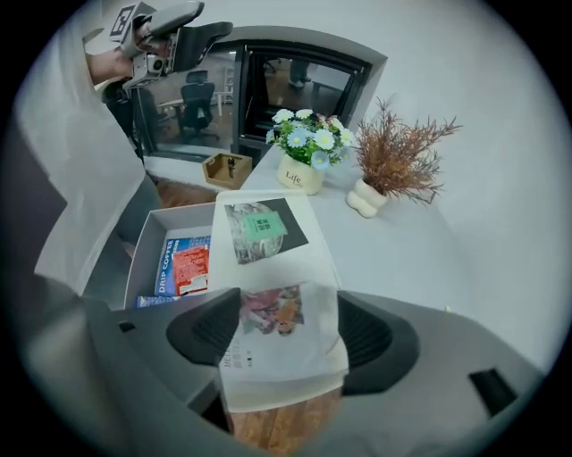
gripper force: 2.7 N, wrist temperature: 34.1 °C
what depth is the picture-printed packet seen at (279, 349) at
=> ~9 cm
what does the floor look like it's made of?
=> it looks like brown wood.
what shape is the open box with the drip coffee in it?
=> it's rectangular.
From where this photo was taken, how far away is the spot at pixel (393, 201)?
=> ~43 cm
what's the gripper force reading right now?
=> 2.7 N
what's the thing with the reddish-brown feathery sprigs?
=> it's a dried-looking plant in a small white vase.
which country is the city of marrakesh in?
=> morocco
